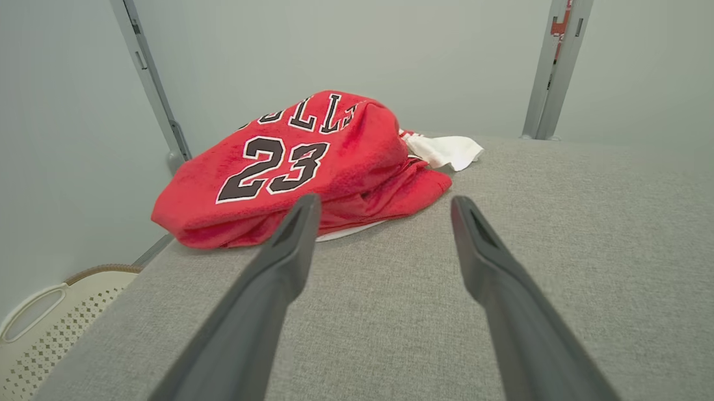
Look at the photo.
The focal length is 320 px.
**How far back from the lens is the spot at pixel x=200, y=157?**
0.323 m

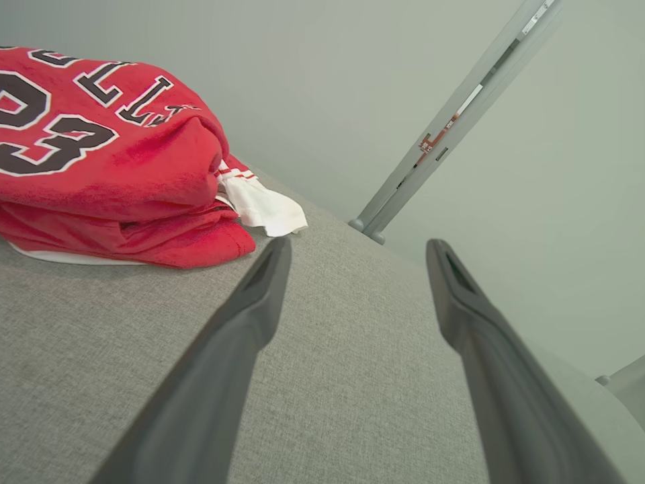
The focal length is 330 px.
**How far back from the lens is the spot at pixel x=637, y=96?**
0.579 m

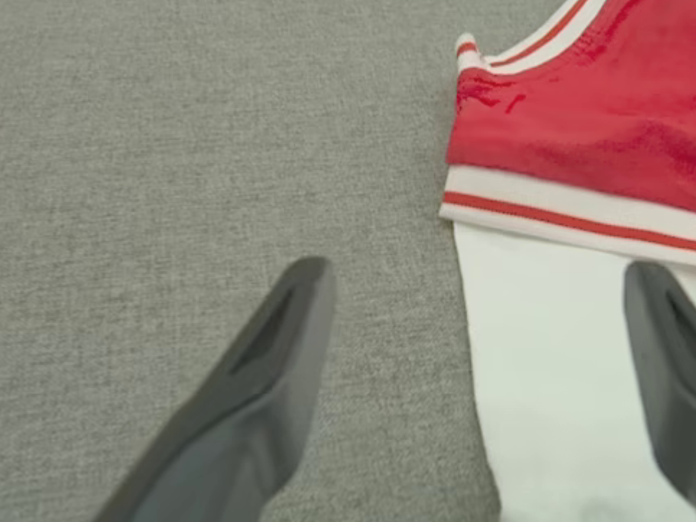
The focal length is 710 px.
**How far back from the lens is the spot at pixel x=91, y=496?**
0.156 m

